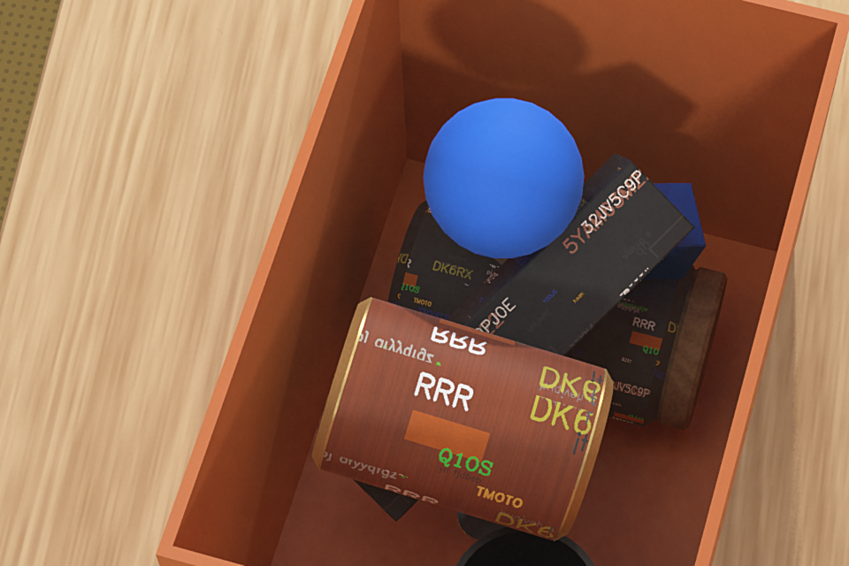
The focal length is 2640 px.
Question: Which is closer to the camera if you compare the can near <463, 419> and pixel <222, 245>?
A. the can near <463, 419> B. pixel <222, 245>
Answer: A.

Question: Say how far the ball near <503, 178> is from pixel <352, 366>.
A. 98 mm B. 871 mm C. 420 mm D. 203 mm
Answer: A.

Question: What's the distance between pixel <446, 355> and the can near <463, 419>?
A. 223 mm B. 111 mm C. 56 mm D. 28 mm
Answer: D.

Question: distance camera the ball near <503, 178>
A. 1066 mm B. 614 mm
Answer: A.

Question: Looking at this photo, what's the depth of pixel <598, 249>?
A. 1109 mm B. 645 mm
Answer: A.

